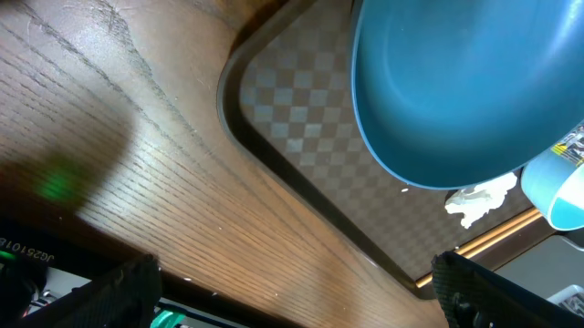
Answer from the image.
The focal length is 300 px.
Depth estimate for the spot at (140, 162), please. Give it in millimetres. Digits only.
203
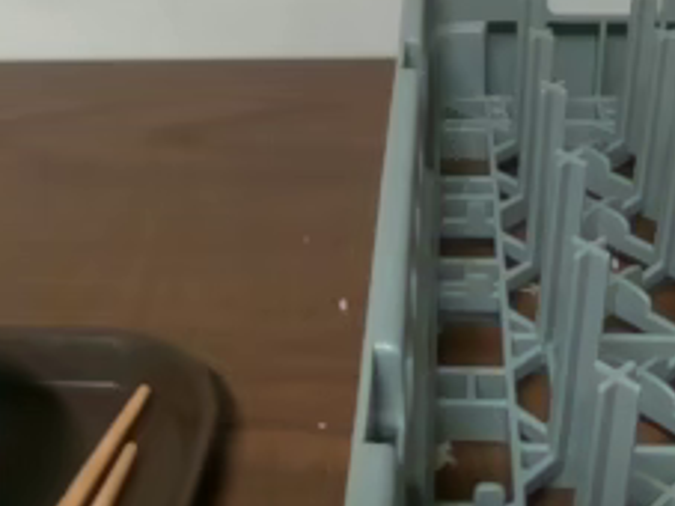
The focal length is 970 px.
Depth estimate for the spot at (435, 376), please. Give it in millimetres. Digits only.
335
